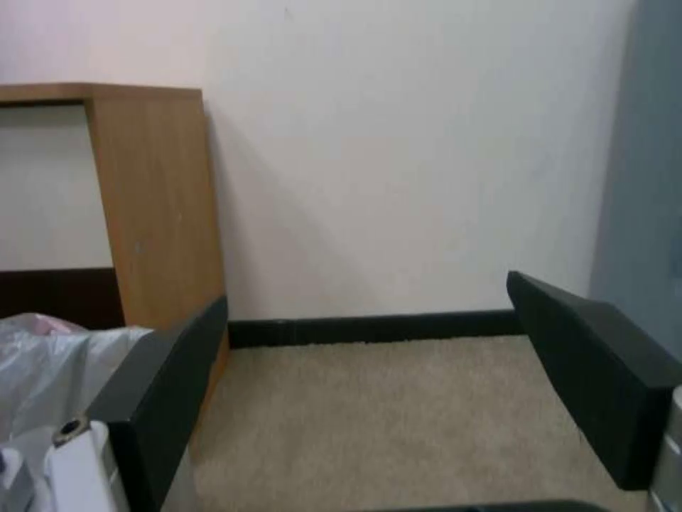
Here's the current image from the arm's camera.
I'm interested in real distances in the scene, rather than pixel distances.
How far is the spot at pixel (x=327, y=92) away from the spot at pixel (x=208, y=418)? Answer: Approx. 517 millimetres
Give the 3D distance separating the spot at pixel (x=252, y=208) and the bag at (x=50, y=355). Answer: Approx. 475 millimetres
